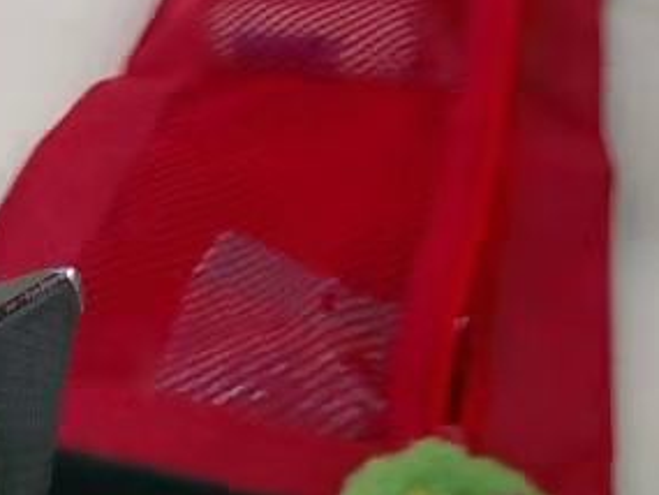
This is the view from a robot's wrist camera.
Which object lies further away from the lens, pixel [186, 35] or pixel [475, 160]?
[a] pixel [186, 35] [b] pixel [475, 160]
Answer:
[a] pixel [186, 35]
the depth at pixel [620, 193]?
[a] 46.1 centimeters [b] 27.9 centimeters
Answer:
[b] 27.9 centimeters
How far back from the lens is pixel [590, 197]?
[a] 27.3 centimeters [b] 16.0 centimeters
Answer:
[a] 27.3 centimeters
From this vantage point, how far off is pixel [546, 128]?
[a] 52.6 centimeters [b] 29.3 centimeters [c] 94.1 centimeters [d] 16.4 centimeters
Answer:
[b] 29.3 centimeters
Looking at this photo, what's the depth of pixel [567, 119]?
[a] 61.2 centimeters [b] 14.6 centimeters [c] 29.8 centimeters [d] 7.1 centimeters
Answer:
[c] 29.8 centimeters
